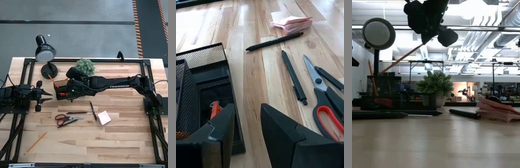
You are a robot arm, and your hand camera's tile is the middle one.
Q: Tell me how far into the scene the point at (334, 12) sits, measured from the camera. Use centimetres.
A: Around 45.1 centimetres.
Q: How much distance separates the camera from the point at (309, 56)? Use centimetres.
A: I'd say 33.0 centimetres.
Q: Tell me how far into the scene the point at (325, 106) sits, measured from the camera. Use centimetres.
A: 24.0 centimetres from the camera.
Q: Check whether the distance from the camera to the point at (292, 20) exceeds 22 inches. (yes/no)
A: No
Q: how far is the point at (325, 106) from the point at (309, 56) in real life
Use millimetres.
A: The distance is about 128 millimetres.
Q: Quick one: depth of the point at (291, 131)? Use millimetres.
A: Looks like 68 millimetres.
